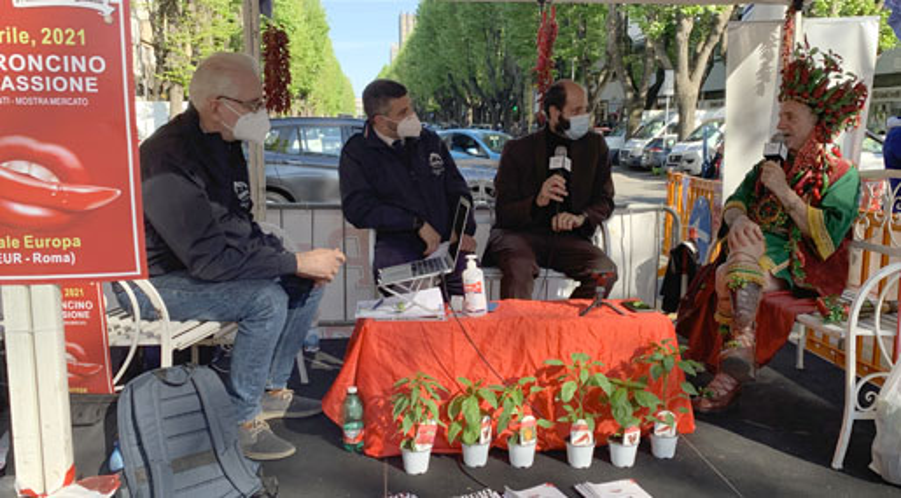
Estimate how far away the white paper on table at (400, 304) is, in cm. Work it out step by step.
Edges: (357, 306), (444, 302)
Real size ≈ 38.7 cm
Size in the image = √((444 - 357)² + (306 - 302)²) = 87 px
Focal length ≈ 730 px
Distance = focal length · real size / size in the image = 730 · 38.7 / 87 = 324.7 cm
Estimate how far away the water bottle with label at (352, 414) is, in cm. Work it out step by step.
Edges: (353, 385), (352, 451)
Real size ≈ 28.8 cm
Size in the image = √((353 - 352)² + (451 - 385)²) = 66 px
Distance = focal length · real size / size in the image = 730 · 28.8 / 66 = 318.5 cm
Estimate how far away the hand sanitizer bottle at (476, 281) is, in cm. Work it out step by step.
Edges: (473, 254), (475, 315)
Real size ≈ 27.0 cm
Size in the image = √((475 - 473)² + (315 - 254)²) = 61 px
Distance = focal length · real size / size in the image = 730 · 27.0 / 61 = 323.1 cm
